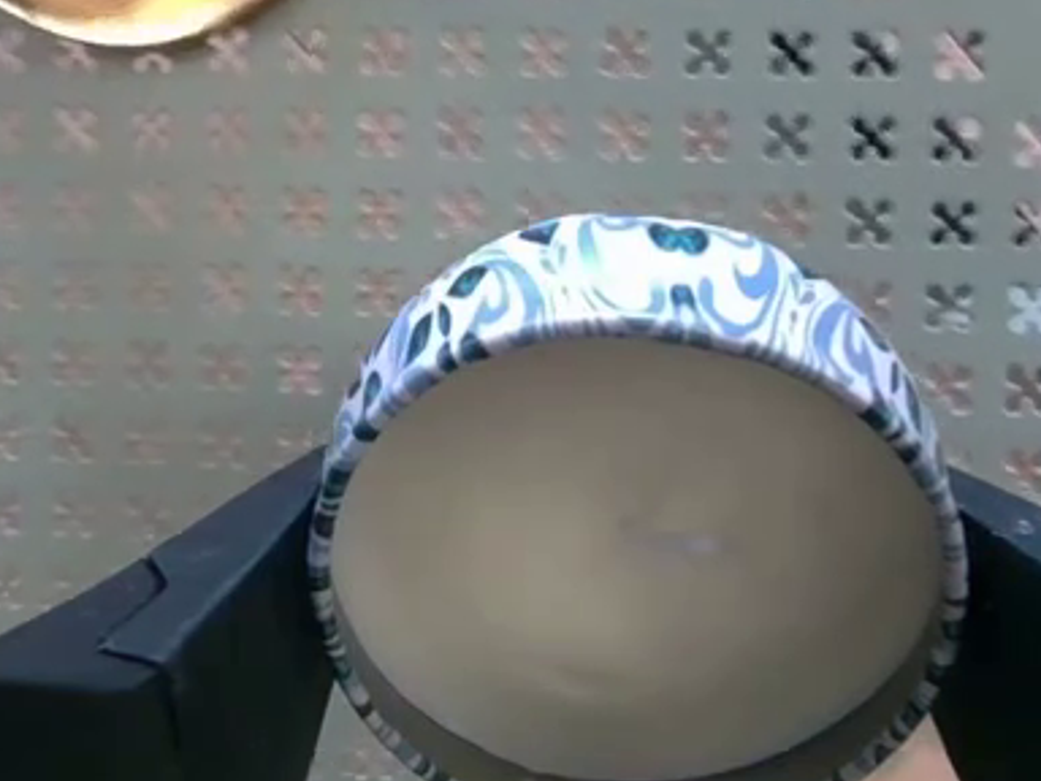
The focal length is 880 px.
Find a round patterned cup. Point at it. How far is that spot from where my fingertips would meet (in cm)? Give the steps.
Where the fingertips would meet: at (633, 480), depth: about 10.9 cm
Round patterned cup: at (643, 513), depth: about 8.1 cm
Ahead = object depth - fingertip depth = 8.1 - 10.9 = -2.8 cm
Right of the fingertips: about -0.2 cm
Down from the fingertips: about -0.2 cm
Distance = sqrt(ahead^2 + right^2 + down^2) = sqrt((-2.8)^2 + (-0.2)^2 + (-0.2)^2) = 2.8 cm
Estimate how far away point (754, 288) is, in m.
0.07
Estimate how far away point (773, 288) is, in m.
0.07
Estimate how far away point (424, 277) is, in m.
0.12
